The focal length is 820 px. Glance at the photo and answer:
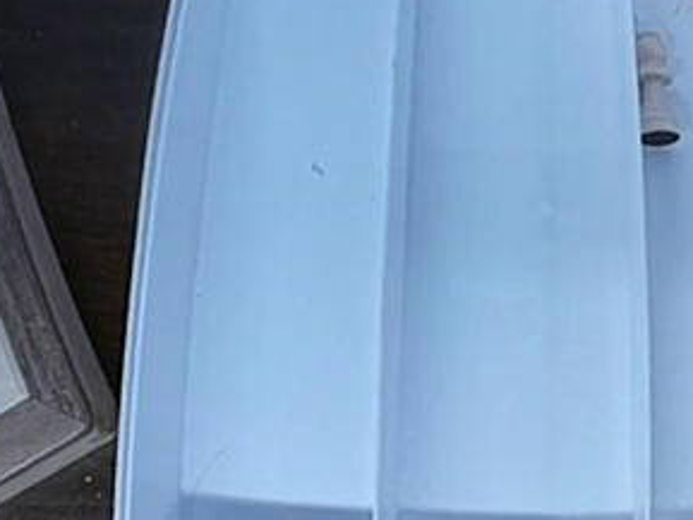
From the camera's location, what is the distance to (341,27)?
0.308 m

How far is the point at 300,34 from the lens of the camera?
0.312 m

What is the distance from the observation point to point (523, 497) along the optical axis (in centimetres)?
25.8

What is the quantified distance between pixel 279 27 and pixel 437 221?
10.3 cm

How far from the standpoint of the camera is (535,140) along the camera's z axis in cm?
28.1

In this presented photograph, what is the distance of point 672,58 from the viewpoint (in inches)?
10.80

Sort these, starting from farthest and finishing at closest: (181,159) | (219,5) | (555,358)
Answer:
(219,5)
(181,159)
(555,358)

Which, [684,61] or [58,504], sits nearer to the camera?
[684,61]

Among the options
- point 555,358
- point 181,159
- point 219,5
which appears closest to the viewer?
point 555,358

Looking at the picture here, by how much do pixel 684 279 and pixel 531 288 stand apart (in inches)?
2.08

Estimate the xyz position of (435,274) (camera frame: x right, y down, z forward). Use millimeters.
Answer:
(31, 5, 280)

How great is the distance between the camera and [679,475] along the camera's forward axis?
247 millimetres

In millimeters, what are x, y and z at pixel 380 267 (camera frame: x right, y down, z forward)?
(12, 2, 285)

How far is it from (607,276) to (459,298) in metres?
0.051

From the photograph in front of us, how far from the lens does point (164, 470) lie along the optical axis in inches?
10.76

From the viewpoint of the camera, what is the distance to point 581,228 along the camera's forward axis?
27.1 centimetres

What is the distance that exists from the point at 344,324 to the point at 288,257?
3.2cm

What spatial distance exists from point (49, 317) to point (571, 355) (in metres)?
0.186

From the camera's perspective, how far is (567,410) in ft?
0.854

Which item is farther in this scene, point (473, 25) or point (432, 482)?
point (473, 25)

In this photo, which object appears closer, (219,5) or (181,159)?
(181,159)

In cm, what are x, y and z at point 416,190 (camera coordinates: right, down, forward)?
(2.5, -2.5, 28.7)
